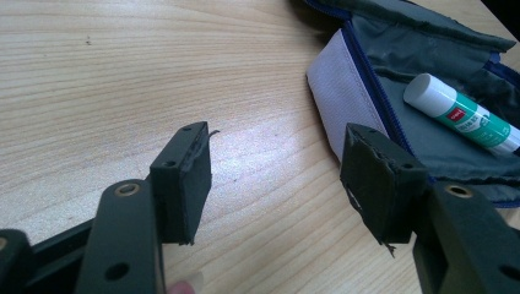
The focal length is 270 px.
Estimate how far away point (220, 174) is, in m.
0.131
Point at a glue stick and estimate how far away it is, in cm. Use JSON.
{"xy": [431, 94], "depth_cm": 19.7}
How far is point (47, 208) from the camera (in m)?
0.099
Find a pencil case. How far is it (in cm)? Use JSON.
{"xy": [396, 41], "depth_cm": 21.2}
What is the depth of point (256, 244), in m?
0.123
